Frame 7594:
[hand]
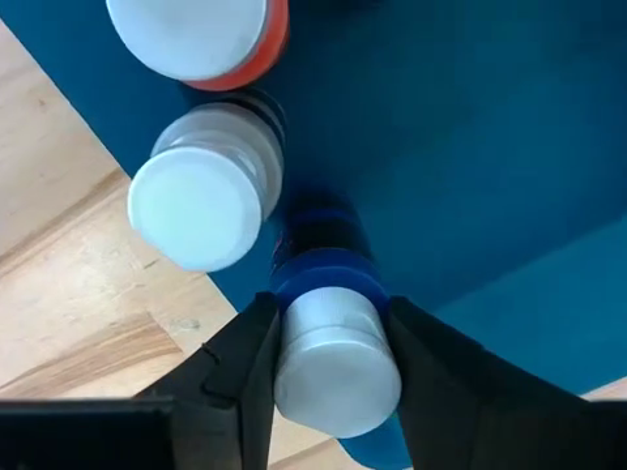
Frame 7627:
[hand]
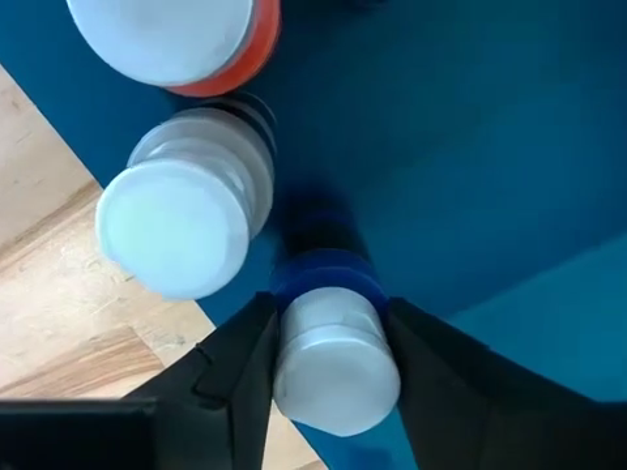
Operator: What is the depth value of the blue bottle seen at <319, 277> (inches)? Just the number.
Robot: 4.2
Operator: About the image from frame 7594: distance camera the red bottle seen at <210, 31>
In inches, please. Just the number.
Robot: 2.8
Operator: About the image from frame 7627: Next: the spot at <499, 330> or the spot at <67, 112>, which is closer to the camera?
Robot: spot at <67, 112>
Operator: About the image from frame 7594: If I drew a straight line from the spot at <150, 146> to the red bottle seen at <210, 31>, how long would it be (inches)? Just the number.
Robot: 2.1
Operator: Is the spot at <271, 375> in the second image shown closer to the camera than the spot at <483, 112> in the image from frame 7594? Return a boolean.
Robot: True
